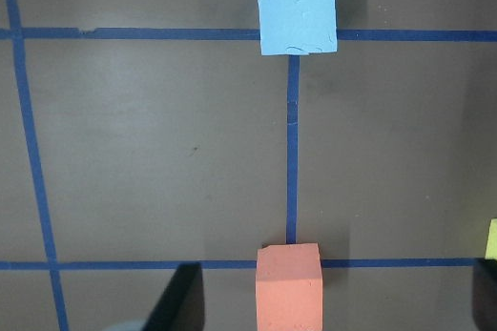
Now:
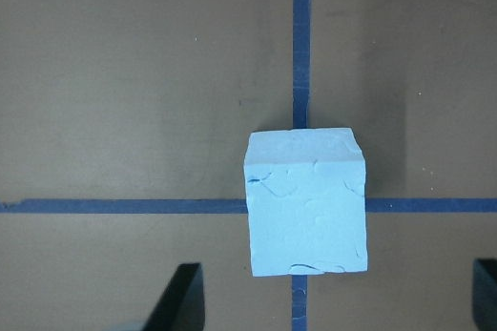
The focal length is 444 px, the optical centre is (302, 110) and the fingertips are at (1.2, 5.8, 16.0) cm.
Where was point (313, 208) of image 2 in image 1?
[301, 6]
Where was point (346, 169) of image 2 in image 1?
out of view
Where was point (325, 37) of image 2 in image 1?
out of view
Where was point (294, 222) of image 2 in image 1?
[289, 16]
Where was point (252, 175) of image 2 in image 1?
out of view
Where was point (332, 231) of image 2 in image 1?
[313, 22]
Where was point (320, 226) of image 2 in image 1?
[305, 19]
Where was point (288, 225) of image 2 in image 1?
[285, 18]
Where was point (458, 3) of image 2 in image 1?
out of view
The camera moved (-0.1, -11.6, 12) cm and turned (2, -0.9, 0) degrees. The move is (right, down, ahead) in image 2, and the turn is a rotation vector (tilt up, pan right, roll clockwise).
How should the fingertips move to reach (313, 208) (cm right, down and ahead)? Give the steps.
Match in image 1: (301, 6)
Lens distortion: small
With the camera's turn undone = (301, 6) rotated by (-2, 0.9, 0) degrees = (308, 22)
Disparity in y = 22 - 208 = -186 px
Pixels from centre = 22 - 110 = -88 px
Depth = (focal length * move down - pixels from centre * move ahead) / disparity = (444 * (-11.6) - (-88) * 12) / (-186) = (-5150.4 - (-1056)) / (-186) = -4094.4 / (-186) = 22.0 cm
Right of the camera = (x - centre x) * depth / focal length = (313 - 302) * 22.0 / 444 = 0.5 cm
Down from the camera = (y - centre y) * depth / focal length = (208 - 110) * 22.0 / 444 = 4.9 cm
Offset = (right, down, depth) - fingertips = (0.5, 4.9, 22.0) - (1.2, 5.8, 16.0) = (-0.7, -0.9, 6.0) cm
Would closing now pinch that exact spot? no
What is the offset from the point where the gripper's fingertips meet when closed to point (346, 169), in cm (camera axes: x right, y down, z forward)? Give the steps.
Match in image 1: out of view, so can't triangulate
Depth ~ 21.4 cm
Right of the camera = (x - centre x) * depth / focal length = (346 - 302) * 21.4 / 444 = 2.1 cm
Down from the camera = (y - centre y) * depth / focal length = (169 - 110) * 21.4 / 444 = 2.8 cm
Offset = (right, down, depth) - fingertips = (2.1, 2.8, 21.4) - (1.2, 5.8, 16.0) = (0.9, -3.0, 5.4) cm
Would closing now pinch that exact spot? no
